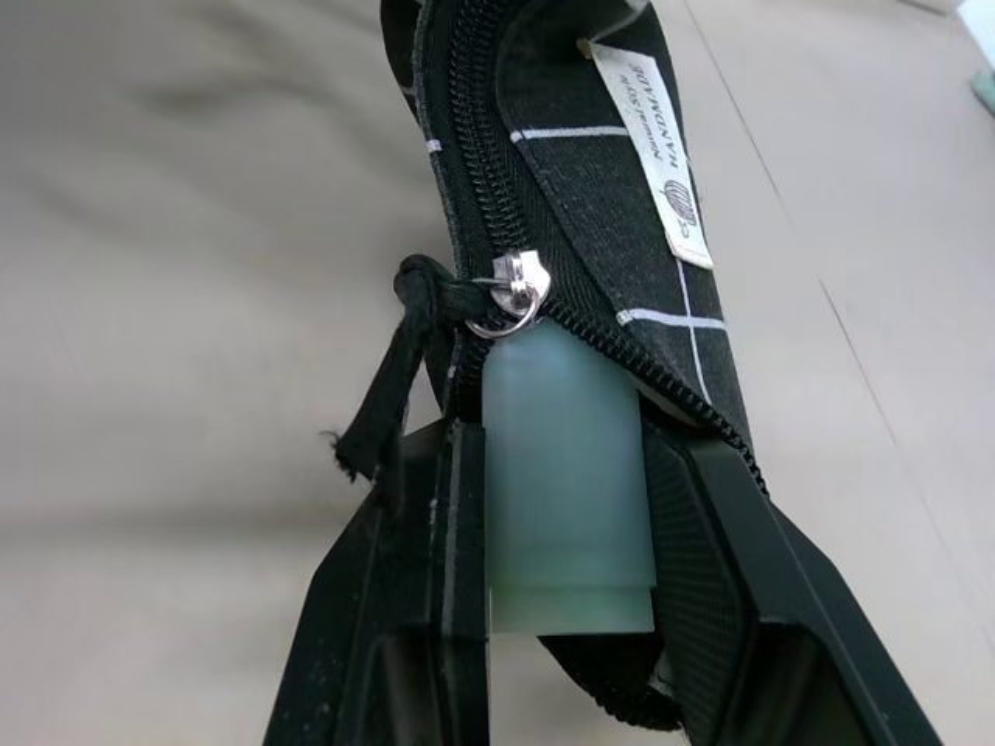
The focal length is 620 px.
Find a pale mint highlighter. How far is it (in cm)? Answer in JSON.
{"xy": [568, 508], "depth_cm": 8.0}
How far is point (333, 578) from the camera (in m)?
0.064
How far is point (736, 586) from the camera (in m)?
0.061
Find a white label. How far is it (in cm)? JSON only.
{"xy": [630, 73], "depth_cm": 11.8}
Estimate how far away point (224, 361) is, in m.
0.168
